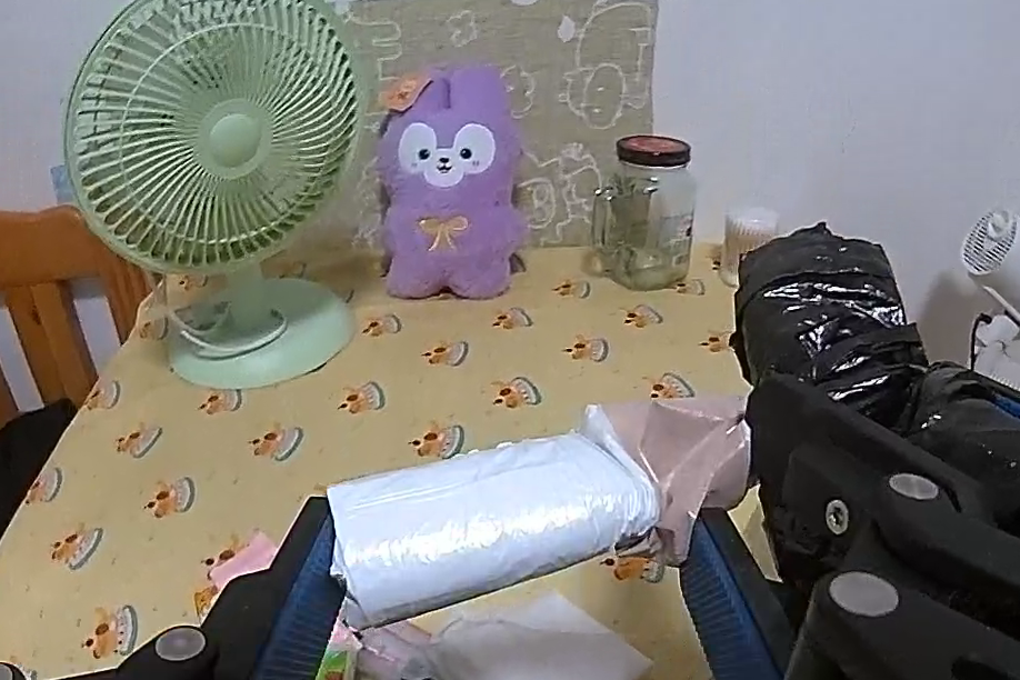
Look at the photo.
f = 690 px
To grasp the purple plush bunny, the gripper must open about 12.0 cm.
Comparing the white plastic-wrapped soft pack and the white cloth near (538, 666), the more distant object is the white cloth.
